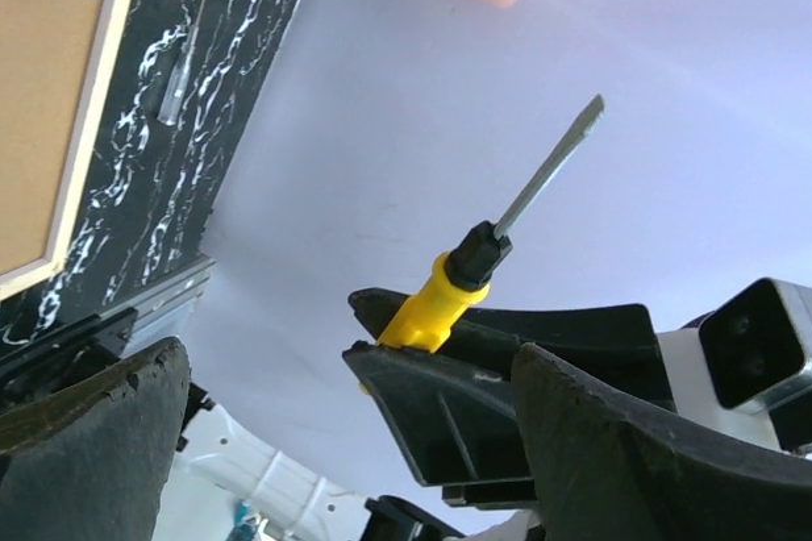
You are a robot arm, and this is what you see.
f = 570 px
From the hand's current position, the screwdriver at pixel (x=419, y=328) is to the right.
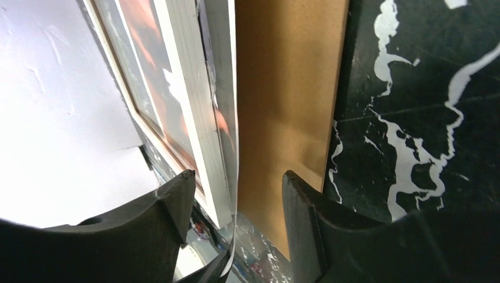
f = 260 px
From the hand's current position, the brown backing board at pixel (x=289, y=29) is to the right.
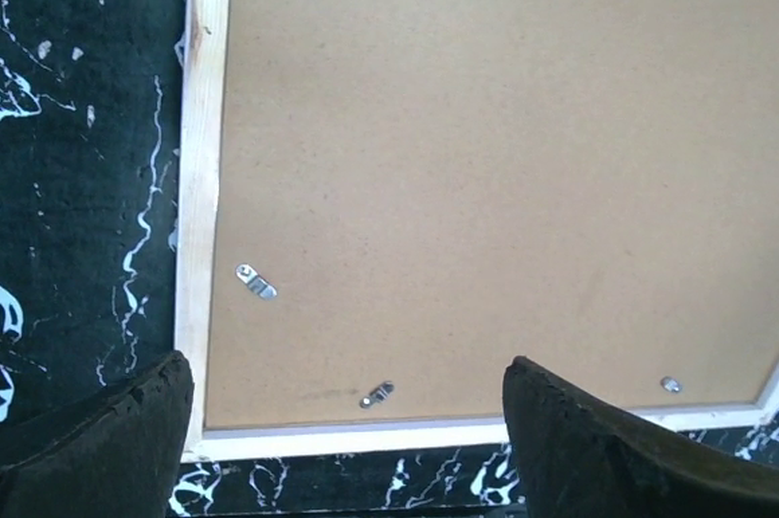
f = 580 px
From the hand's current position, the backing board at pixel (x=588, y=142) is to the right.
